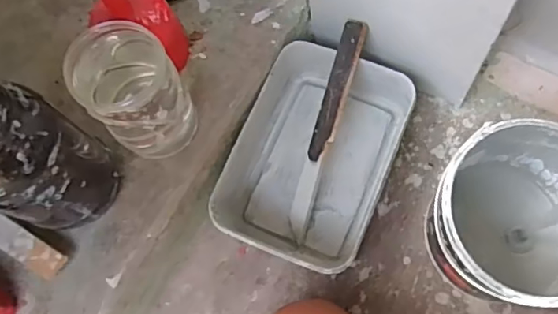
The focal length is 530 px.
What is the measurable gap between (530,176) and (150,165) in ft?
1.619

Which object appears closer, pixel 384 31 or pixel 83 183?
pixel 83 183

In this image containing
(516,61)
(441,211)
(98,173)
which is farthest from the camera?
(516,61)

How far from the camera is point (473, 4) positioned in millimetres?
527

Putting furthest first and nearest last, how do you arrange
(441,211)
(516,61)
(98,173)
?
(516,61) > (98,173) > (441,211)

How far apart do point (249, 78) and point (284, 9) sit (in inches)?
4.38

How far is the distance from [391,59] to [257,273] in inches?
13.30

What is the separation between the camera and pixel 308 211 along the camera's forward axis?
70.3 centimetres

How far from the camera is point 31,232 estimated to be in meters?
0.630

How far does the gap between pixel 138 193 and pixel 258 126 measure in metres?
0.200

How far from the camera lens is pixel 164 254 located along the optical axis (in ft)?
2.149

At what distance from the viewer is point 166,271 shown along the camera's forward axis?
2.323 ft

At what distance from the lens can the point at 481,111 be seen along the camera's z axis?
72.5 cm

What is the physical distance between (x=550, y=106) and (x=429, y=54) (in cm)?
19.2

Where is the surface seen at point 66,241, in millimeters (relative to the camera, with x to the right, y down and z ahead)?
(-248, 99, 653)

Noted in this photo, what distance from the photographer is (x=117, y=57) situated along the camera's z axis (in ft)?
1.945

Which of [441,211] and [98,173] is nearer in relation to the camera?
[441,211]

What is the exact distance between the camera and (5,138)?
0.471 m

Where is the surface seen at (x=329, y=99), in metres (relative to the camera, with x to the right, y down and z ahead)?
(0.066, -0.075, 0.683)

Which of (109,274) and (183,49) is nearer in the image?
(109,274)

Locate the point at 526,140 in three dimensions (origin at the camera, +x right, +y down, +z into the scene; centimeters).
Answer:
(28.1, -1.9, 58.0)

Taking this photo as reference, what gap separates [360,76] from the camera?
72.3cm

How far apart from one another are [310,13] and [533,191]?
0.386m
